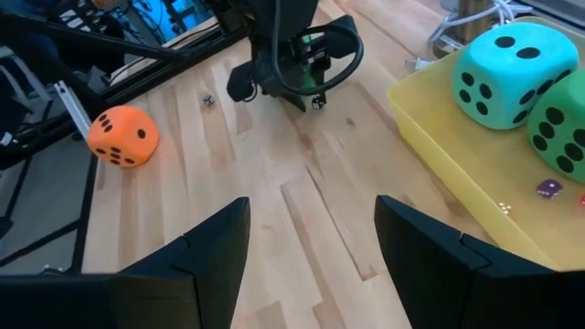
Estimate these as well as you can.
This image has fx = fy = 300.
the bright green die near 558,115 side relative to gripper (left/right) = right
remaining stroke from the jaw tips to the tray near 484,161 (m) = 0.21
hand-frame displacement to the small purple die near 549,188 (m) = right 0.23, then down 0.06, then forward 0.16
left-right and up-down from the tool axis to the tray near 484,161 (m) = right 0.20, then down 0.06
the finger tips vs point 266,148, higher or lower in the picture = lower
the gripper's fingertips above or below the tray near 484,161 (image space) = below
